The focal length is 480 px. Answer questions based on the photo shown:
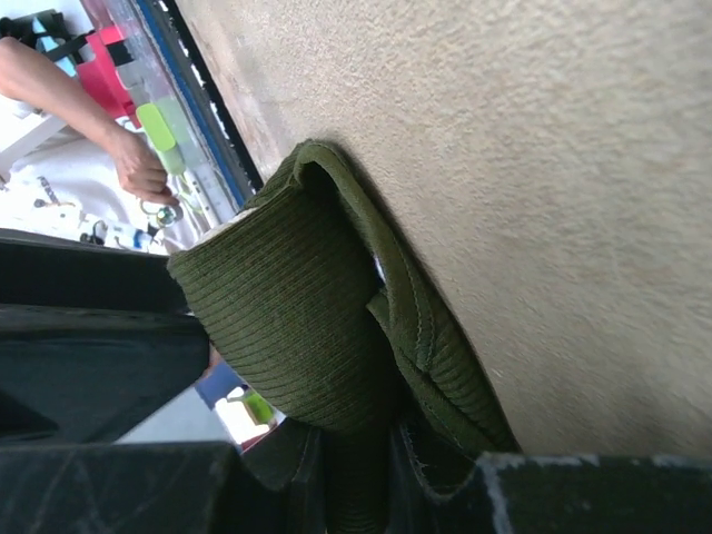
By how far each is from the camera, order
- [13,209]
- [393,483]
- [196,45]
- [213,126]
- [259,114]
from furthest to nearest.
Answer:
[13,209]
[213,126]
[196,45]
[259,114]
[393,483]

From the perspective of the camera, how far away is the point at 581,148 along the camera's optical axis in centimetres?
4.5

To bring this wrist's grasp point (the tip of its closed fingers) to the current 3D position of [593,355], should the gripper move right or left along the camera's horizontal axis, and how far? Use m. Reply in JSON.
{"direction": "right", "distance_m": 0.028}

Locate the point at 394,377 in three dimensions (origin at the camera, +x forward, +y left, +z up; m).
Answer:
(0.110, -0.009, -0.025)

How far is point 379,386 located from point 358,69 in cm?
6.6

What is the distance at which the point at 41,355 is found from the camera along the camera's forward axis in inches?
3.85

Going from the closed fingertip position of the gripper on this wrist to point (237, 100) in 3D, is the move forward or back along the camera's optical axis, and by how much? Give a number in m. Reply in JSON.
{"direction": "forward", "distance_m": 0.044}

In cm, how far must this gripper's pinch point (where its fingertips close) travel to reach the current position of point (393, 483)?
4.1

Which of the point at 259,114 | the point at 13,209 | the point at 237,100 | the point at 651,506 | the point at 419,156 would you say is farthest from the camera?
the point at 13,209

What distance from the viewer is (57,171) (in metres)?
1.059

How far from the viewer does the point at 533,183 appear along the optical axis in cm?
5.3

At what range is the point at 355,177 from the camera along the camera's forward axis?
10.6 centimetres

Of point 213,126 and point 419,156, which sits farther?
point 213,126

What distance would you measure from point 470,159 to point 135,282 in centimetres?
13.8

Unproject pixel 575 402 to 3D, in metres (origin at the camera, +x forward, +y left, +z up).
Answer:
(0.067, -0.031, -0.019)

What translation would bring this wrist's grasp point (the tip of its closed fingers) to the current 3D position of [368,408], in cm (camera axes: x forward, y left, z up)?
(-3.8, -0.2, 0.6)

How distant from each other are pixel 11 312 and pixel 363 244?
0.076m

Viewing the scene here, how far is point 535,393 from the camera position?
77 mm

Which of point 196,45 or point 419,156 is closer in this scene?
point 419,156

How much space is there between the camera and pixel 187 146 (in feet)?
1.621

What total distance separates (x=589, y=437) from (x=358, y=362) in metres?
0.049

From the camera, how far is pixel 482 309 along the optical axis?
0.266 feet

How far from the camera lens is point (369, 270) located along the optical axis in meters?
0.108

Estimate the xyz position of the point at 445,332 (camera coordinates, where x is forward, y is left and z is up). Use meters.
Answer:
(0.094, -0.018, -0.013)

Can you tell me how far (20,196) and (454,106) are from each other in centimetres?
122.9

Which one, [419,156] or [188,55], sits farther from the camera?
[188,55]

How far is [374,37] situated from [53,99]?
1043mm
